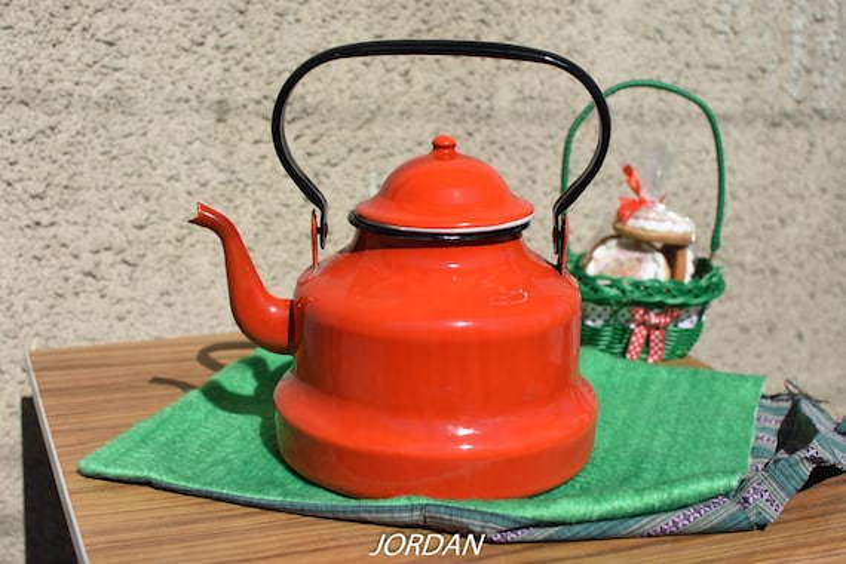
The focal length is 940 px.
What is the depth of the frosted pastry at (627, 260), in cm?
113.0
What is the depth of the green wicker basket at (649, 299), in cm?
110.9
